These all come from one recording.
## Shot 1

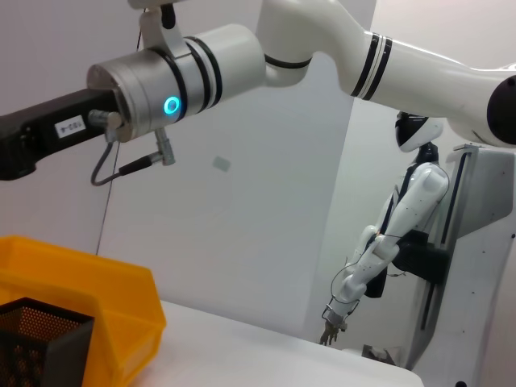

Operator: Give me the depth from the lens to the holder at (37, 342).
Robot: about 0.378 m
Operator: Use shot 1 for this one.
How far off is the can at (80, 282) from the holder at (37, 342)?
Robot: about 0.241 m
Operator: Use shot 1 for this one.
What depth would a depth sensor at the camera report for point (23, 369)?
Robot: about 0.380 m
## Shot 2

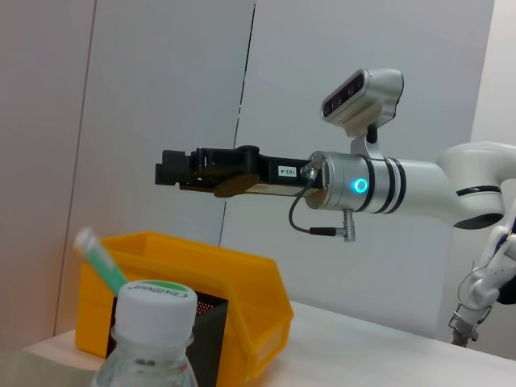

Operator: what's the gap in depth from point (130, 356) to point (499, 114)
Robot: about 2.137 m
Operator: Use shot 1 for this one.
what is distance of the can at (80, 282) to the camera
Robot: about 0.614 m
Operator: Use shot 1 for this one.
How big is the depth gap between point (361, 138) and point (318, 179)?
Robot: about 1.707 m
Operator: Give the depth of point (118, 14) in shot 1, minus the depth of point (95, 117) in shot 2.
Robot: 0.264 m
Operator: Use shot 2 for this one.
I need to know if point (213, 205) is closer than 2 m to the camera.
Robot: yes
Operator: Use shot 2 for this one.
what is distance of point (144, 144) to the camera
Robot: about 0.683 m
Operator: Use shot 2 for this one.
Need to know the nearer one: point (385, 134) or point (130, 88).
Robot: point (130, 88)
